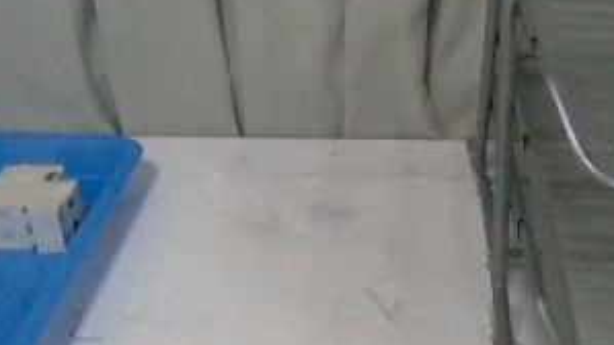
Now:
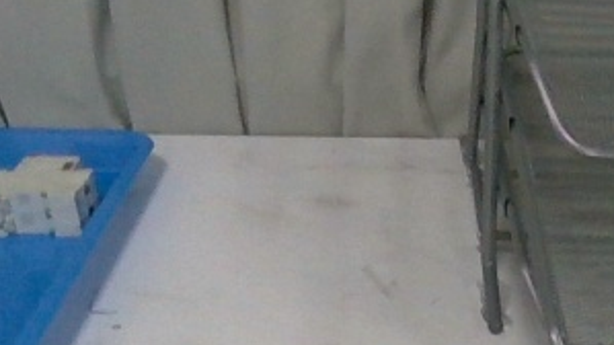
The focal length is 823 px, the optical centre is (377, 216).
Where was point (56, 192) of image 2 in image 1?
[38, 205]
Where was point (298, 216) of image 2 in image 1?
[296, 229]
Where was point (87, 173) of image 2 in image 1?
[71, 184]
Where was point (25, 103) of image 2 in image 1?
[9, 105]
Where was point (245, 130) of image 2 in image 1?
[240, 132]
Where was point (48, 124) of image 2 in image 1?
[32, 126]
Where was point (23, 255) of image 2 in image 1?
[3, 275]
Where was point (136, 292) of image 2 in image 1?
[123, 317]
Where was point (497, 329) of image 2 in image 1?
out of view
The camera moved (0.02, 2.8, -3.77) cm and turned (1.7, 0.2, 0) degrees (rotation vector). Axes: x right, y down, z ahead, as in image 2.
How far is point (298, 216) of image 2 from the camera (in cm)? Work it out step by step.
Match in image 1: (296, 229)
Lens distortion: small
With the camera's turn undone = (296, 229) rotated by (-1.7, -0.2, 0) degrees = (293, 253)
Disparity in y = 253 − 216 = 37 px
Pixels from centre = 253 − 216 = 37 px
Depth = (focal length × move down − pixels from centre × move ahead) / disparity = (823 × 2.8 − 37 × (-3.77)) / 37 = (2304.4 − (-139.49)) / 37 = 2443.89 / 37 = 66.1 cm
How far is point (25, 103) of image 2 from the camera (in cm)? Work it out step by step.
Match in image 1: (9, 105)
Lens distortion: small
With the camera's turn undone = (9, 105) rotated by (-1.7, -0.2, 0) degrees = (7, 130)
Disparity in y = 130 − 103 = 27 px
Pixels from centre = 130 − 216 = -86 px
Depth = (focal length × move down − pixels from centre × move ahead) / disparity = (823 × 2.8 − (-86) × (-3.77)) / 27 = (2304.4 − 324.22) / 27 = 1980.18 / 27 = 73.3 cm
